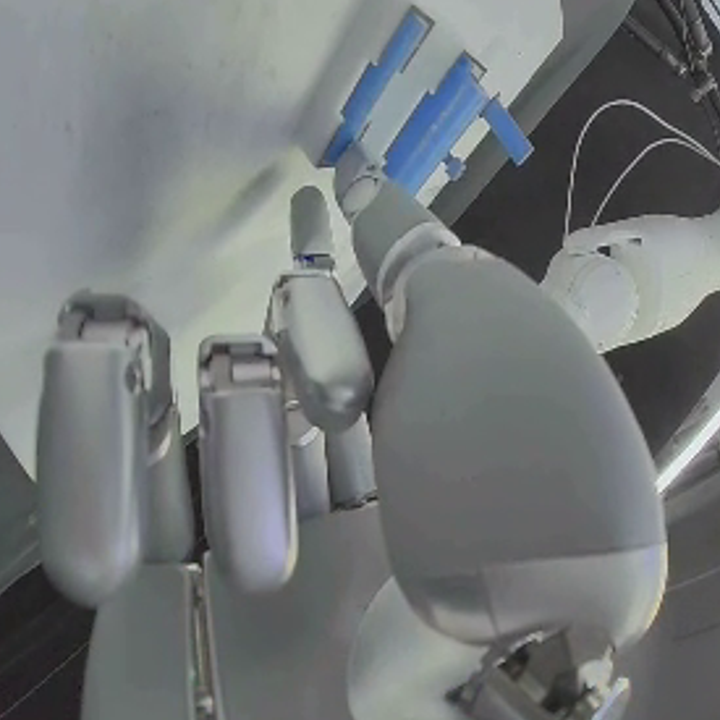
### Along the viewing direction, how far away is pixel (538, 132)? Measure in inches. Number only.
23.5

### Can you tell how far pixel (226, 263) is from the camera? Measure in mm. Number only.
147

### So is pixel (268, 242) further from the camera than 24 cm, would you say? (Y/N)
N.

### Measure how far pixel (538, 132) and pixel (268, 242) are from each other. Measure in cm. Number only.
67.5

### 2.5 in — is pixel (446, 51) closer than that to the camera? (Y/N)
N.

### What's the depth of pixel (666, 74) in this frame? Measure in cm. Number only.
43.0

